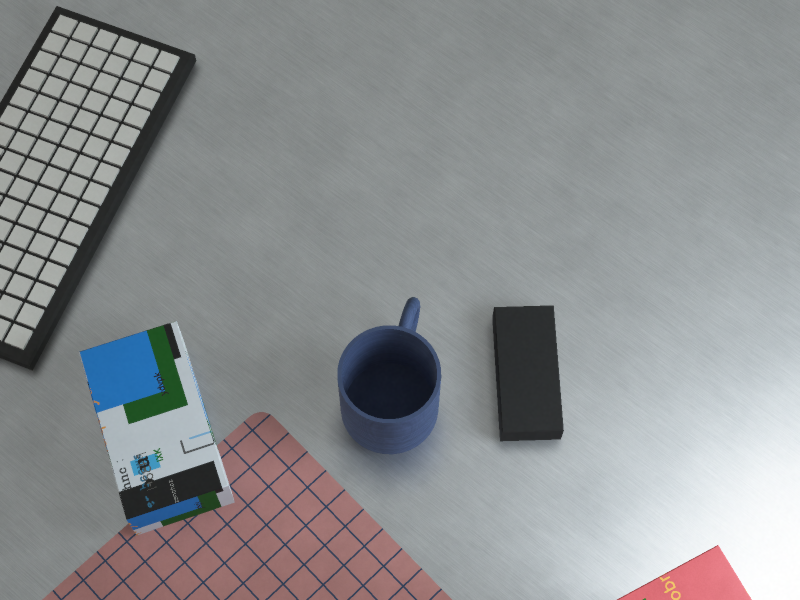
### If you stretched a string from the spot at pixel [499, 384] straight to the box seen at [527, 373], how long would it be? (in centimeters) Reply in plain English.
roughly 2.3 centimeters

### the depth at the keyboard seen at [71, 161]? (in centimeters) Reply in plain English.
It's 119.2 centimeters away.

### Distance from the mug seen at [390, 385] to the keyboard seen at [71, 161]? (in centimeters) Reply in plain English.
The distance is about 32.0 centimeters.

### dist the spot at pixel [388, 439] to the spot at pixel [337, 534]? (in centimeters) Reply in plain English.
Roughly 8.1 centimeters in a straight line.

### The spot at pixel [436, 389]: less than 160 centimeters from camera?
Yes.

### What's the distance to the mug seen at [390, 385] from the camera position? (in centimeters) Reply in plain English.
The mug seen at [390, 385] sits about 113.2 centimeters away.

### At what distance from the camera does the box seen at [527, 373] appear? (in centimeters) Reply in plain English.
Depth: 111.6 centimeters.

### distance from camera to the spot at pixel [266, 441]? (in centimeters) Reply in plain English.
That's 111.7 centimeters.

